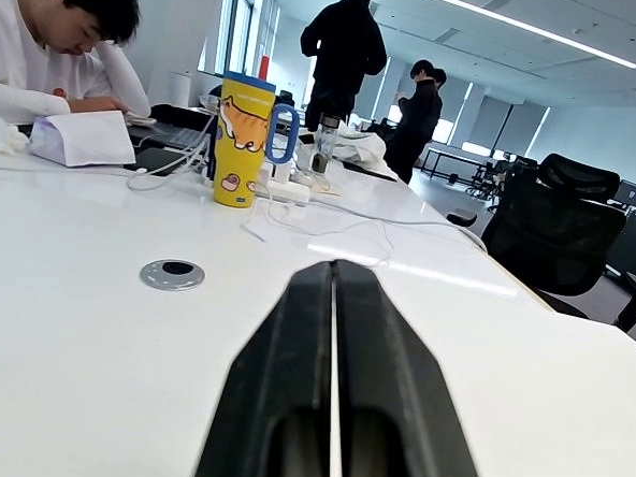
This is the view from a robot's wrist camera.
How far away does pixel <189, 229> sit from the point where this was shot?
approx. 17.3 inches

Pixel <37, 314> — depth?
approx. 9.3 inches

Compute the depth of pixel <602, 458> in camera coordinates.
approx. 9.2 inches

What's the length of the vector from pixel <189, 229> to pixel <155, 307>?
approx. 7.2 inches

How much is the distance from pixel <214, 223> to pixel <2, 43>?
approx. 30.9 inches

